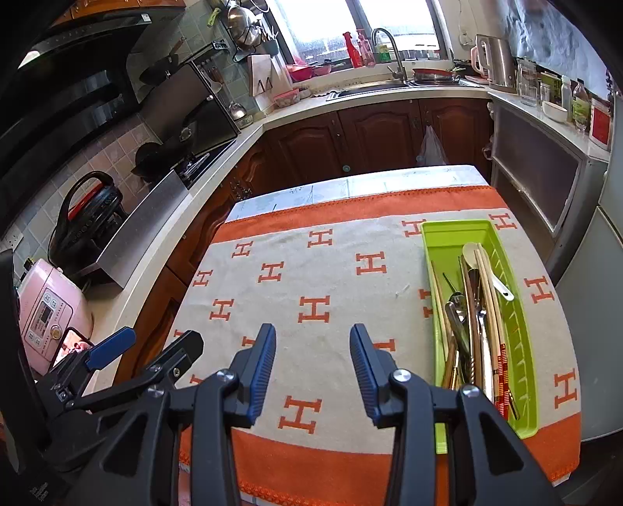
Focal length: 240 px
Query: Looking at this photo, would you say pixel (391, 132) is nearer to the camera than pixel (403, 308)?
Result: no
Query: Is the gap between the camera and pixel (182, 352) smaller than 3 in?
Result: no
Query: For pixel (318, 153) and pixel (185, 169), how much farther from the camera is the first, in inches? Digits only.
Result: 10.3
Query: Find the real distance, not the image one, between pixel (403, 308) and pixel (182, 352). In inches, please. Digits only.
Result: 10.5
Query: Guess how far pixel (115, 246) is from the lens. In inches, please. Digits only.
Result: 15.0
